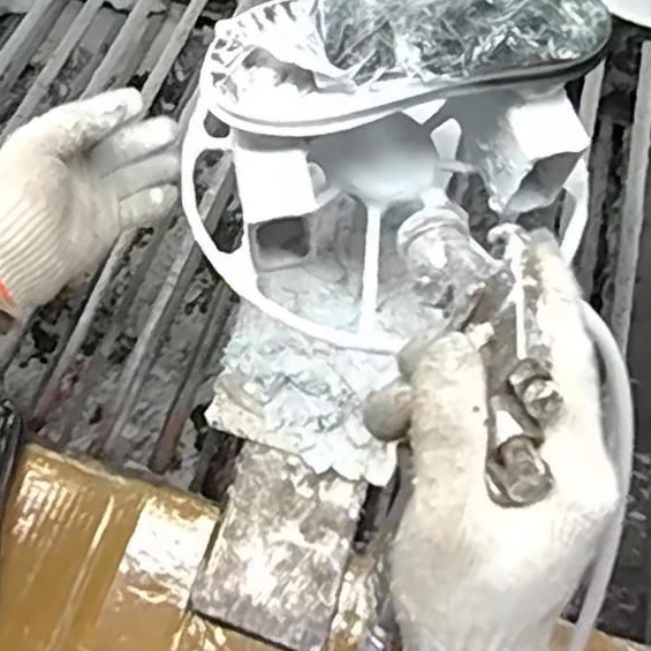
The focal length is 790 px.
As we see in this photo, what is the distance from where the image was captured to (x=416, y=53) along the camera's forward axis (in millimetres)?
427

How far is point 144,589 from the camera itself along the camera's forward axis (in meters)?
0.682

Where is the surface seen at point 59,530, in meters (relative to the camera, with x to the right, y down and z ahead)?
(-0.228, 0.167, 0.696)

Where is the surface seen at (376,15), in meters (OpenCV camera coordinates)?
(0.029, -0.182, 0.440)

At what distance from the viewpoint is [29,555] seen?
68.4 cm

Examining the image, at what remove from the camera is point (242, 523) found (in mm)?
682

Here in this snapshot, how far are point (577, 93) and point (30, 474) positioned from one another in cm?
76.3

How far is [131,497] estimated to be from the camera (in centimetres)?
71.6

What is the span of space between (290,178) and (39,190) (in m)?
0.146

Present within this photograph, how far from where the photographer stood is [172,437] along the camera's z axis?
1.318 m

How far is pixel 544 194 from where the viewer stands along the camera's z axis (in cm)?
53.2

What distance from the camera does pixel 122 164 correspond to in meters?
0.538

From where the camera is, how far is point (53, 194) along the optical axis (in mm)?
450

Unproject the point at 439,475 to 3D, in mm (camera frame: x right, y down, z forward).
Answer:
(37, 48, 285)
